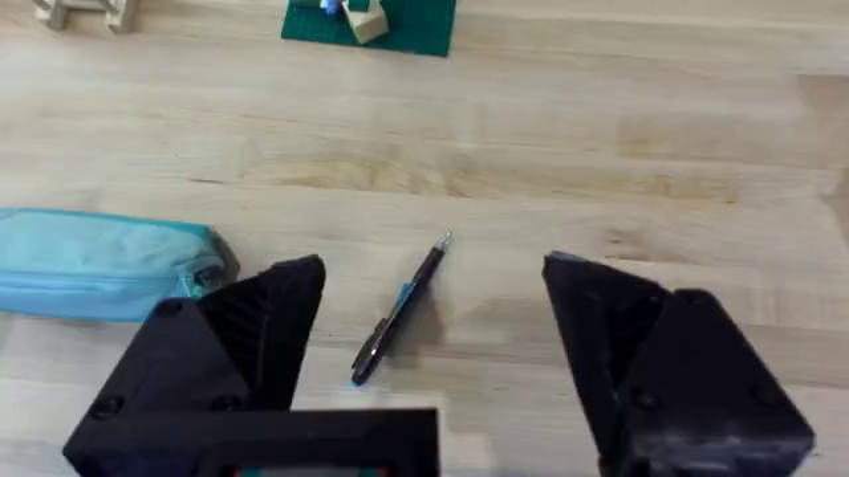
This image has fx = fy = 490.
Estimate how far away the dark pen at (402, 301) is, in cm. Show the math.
Physical size ≈ 14.1 cm
Edge pixels: (352, 384), (444, 235)
Size in the image = sqrt((444 - 352)^2 + (384 - 235)^2) = 175 px
Distance from the camera = focal length * physical size / size in the image = 490 * 14.1 / 175 = 39.5 cm
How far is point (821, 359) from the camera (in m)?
0.38
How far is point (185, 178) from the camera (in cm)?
43.4
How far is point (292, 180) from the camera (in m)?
0.43
